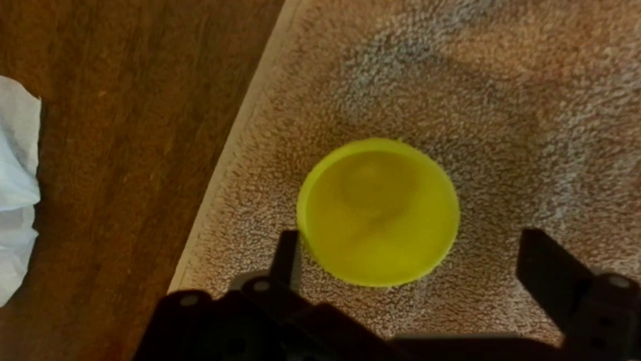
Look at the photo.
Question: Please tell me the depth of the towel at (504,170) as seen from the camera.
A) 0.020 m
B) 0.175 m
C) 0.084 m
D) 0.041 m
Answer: B

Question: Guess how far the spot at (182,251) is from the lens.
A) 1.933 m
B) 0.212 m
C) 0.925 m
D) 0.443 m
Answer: B

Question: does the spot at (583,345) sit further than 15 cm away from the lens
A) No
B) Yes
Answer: A

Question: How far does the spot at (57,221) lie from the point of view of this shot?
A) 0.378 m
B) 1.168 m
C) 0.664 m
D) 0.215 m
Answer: D

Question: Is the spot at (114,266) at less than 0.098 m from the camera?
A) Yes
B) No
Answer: B

